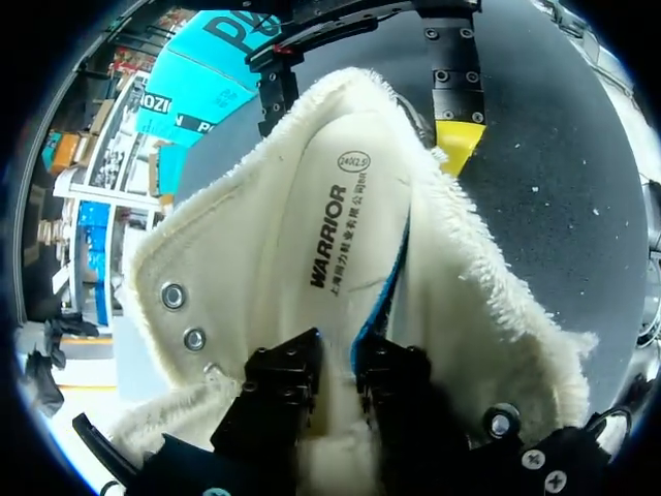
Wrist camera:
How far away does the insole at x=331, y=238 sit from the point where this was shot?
About 0.107 m from the camera.
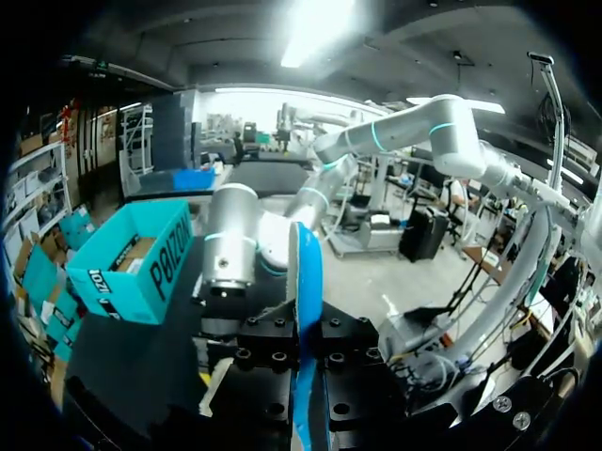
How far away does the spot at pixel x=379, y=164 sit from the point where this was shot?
About 1.945 m from the camera.
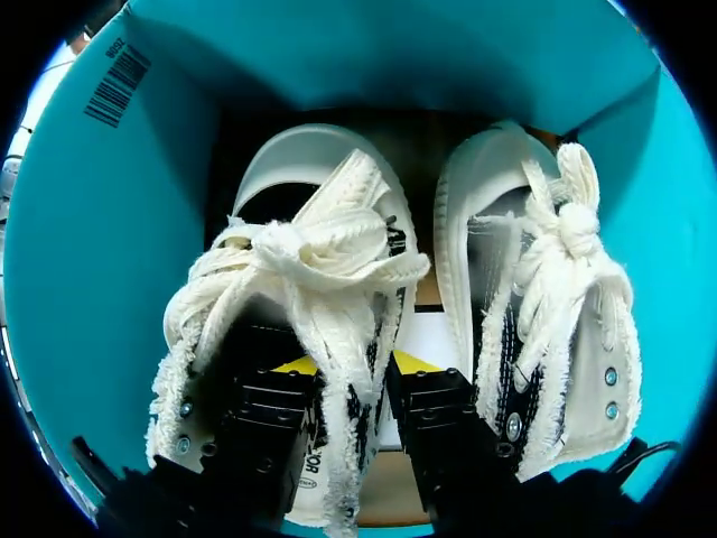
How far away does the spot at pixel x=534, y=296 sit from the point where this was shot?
About 0.065 m from the camera.
